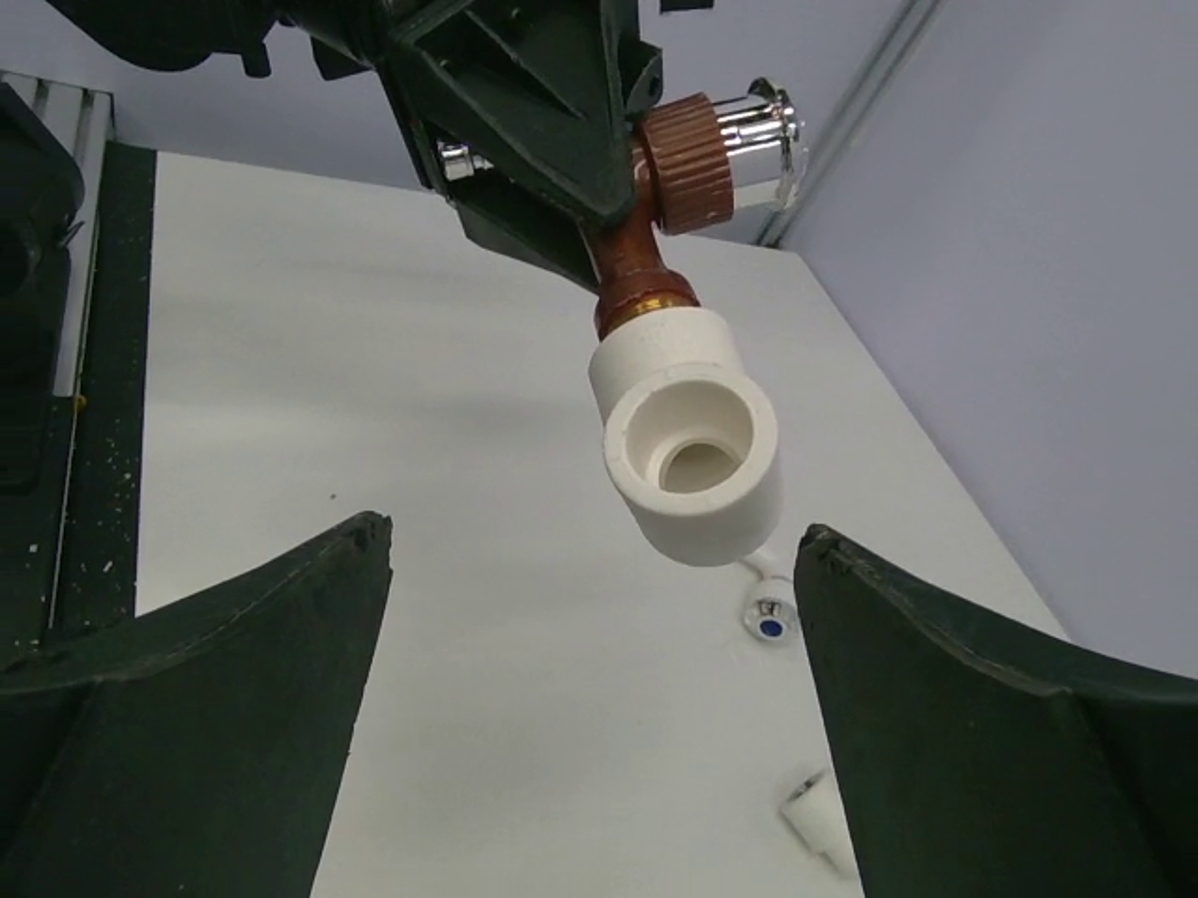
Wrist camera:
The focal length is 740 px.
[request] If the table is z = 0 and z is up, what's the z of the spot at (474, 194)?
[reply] 26.0cm
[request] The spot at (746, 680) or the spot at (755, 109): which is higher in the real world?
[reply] the spot at (755, 109)
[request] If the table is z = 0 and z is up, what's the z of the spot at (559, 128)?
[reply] 29.9cm
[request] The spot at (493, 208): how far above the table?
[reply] 26.1cm
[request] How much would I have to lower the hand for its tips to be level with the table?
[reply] 27.1cm
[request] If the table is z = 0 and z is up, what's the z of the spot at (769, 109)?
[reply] 32.2cm
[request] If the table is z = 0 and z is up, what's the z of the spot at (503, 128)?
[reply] 29.4cm
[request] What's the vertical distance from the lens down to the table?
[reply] 38.5cm
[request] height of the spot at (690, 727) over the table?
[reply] 0.0cm
